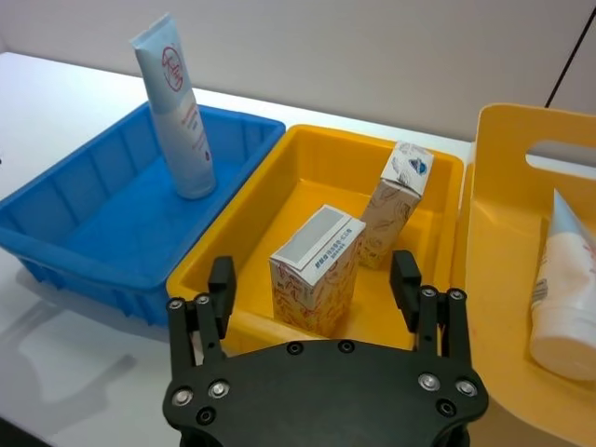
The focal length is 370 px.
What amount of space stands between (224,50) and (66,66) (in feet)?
1.12

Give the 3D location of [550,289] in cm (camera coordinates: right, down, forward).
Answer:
(20.3, 5.4, 29.2)

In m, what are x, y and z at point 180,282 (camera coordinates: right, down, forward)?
(-0.080, 0.041, 0.243)

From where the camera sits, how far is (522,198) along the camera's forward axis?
0.37 meters

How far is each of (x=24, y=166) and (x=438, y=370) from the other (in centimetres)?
52.9

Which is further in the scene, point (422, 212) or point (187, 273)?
point (422, 212)

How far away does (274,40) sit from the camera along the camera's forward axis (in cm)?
48.3

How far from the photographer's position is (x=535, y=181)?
0.36m

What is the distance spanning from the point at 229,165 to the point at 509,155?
0.30 m

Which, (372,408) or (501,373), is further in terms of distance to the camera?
(501,373)

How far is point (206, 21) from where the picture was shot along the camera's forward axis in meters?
0.50

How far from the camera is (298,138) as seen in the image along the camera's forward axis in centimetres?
38.4

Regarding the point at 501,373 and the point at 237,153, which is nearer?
the point at 501,373

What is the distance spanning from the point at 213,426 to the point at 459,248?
0.663ft

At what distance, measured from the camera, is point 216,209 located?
29.1 centimetres

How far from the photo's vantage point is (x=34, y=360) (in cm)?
27.7

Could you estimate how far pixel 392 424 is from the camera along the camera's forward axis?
93 mm
